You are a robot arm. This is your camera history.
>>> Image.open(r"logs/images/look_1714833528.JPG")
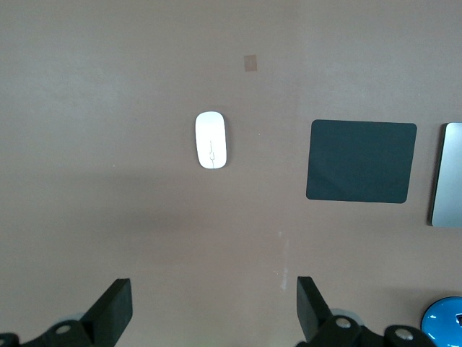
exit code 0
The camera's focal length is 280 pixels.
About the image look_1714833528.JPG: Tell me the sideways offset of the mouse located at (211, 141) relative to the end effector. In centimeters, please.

About 3 centimetres left.

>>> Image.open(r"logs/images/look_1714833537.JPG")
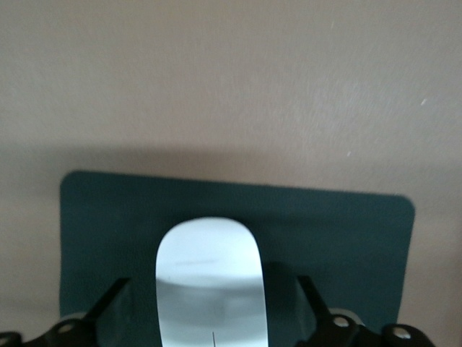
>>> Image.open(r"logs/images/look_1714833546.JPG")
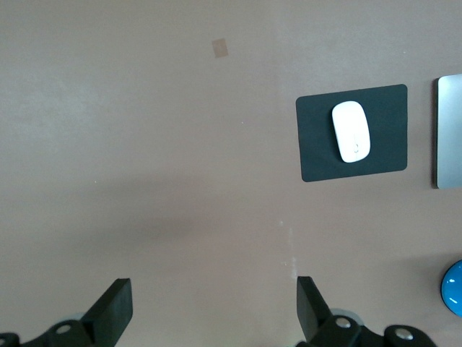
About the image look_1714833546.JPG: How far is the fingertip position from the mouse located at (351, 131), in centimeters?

approx 43 centimetres

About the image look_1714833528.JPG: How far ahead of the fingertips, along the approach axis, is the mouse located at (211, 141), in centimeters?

About 40 centimetres, forward only.

